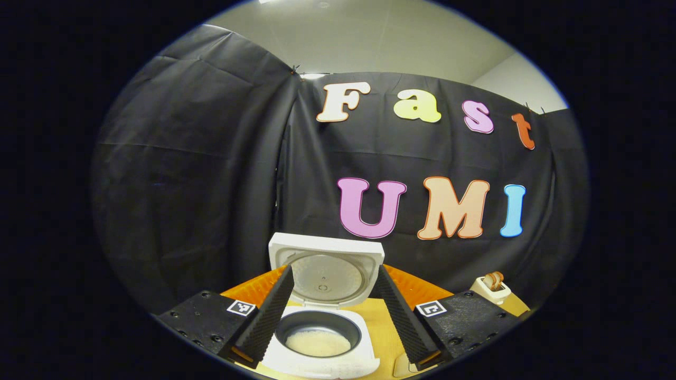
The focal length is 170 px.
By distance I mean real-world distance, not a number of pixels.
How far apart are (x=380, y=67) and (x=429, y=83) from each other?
31.0 cm

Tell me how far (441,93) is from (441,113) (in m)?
0.157

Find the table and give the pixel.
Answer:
(388, 342)

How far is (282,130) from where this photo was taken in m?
0.714

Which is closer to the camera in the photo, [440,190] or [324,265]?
[324,265]

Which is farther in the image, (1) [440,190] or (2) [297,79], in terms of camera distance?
(2) [297,79]

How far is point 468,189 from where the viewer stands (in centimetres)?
53.6

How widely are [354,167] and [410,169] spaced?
0.236 metres

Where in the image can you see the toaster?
(492, 286)

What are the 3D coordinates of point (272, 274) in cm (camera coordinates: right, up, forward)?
(-5.4, -7.6, 11.7)

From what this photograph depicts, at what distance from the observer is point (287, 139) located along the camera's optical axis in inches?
28.78

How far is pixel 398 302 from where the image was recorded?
7.9 cm

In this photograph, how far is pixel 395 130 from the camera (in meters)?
0.654

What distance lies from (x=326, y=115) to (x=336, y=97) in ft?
0.446

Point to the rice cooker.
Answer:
(322, 342)

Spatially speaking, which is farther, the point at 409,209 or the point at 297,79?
the point at 297,79

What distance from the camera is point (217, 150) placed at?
1.466ft

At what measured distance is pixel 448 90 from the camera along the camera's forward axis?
56.2 cm

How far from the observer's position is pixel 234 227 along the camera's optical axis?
0.555 metres

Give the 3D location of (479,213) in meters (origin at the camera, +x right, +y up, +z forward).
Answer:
(0.598, -0.099, 0.521)
